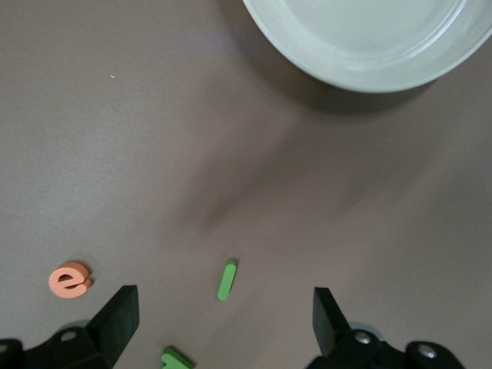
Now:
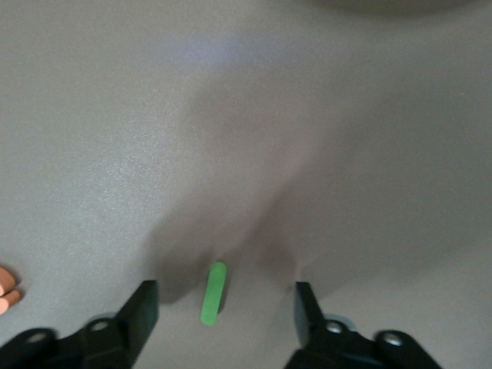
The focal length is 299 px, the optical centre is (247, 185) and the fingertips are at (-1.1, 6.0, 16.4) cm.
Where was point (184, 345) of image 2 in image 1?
[204, 313]
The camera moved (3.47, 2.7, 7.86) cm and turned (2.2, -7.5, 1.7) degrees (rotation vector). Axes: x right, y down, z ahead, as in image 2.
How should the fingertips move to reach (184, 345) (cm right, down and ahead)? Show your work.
Match in image 1: (204, 313)
Lens distortion: small
Corrected for the turn = (204, 313) rotated by (-2.2, 7.5, -1.7) degrees = (247, 326)
Disparity in x = 247 − 184 = 63 px
Pixels from centre = 247 − 247 = 0 px
Depth = (focal length × move right − pixels from centre × move ahead) ÷ disparity = (299 × 3.47 − 0 × 7.86) ÷ 63 = (1037.53 − 0) ÷ 63 = 1037.53 ÷ 63 = 16.5 cm
Right of the camera = (x − centre x) × depth ÷ focal length = (184 − 247) × 16.5 ÷ 299 = -3.5 cm
Down from the camera = (y − centre y) × depth ÷ focal length = (345 − 185) × 16.5 ÷ 299 = 8.8 cm
From the fingertips = (right, down, depth) − fingertips = (-3.5, 8.8, 16.5) − (-1.1, 6.0, 16.4) = (-2.4, 2.8, 0.1) cm
Between the fingers? no
